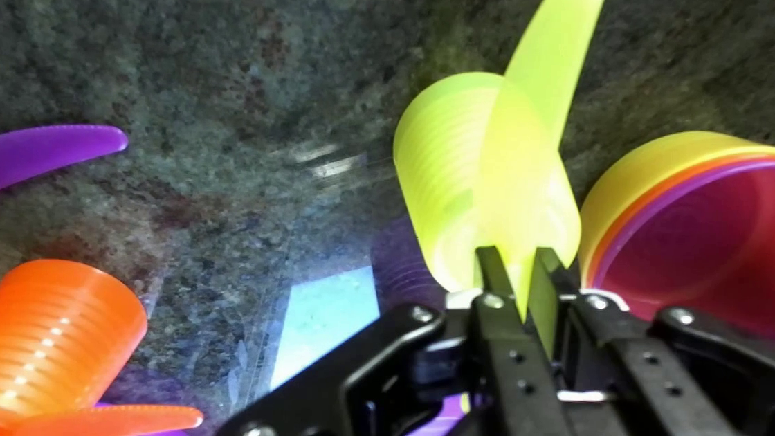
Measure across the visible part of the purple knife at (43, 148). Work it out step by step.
Real size ≈ 2.0 cm
Edges: (36, 127), (51, 170)
Size in the image = sqrt((51 - 36)^2 + (170 - 127)^2) = 46 px
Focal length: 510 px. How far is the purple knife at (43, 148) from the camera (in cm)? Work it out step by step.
Depth = focal length * real size / size in the image = 510 * 2.0 / 46 = 22.2 cm
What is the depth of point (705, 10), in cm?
22.0
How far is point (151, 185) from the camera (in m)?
0.249
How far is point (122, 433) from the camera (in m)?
0.209
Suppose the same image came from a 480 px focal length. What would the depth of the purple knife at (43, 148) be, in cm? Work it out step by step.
Depth = focal length * real size / size in the image = 480 * 2.0 / 46 = 20.9 cm
